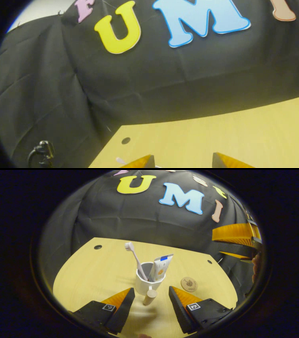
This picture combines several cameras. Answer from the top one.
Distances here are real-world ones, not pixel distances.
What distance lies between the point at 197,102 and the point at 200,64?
215 millimetres

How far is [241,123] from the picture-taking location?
1.215ft

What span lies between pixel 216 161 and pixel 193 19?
0.553 m

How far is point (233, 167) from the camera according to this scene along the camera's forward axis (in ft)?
0.249

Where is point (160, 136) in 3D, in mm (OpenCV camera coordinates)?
(38, 263, 519)

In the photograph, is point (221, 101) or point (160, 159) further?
point (221, 101)

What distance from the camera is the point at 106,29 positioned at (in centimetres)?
68.2

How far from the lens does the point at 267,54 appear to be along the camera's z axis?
1.104 ft

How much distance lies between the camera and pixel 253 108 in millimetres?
404

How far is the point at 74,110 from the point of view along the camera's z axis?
0.834 m

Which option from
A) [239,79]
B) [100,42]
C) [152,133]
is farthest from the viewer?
[100,42]

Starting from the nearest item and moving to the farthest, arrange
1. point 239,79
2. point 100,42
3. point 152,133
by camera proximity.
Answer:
point 239,79
point 152,133
point 100,42

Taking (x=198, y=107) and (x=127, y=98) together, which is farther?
(x=127, y=98)

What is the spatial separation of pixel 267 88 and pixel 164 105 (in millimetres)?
534

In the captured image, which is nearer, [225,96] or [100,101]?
[225,96]

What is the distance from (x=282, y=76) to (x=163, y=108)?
2.101ft

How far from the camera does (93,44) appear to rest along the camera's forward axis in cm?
76.3

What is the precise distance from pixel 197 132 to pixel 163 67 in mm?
368

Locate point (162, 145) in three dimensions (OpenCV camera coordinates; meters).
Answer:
(0.043, 0.277, 0.458)

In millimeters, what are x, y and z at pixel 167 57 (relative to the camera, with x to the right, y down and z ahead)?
(79, -141, 580)

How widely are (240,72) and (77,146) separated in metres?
1.131

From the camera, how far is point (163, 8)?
0.499 meters

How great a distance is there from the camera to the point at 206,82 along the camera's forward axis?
52.5 centimetres
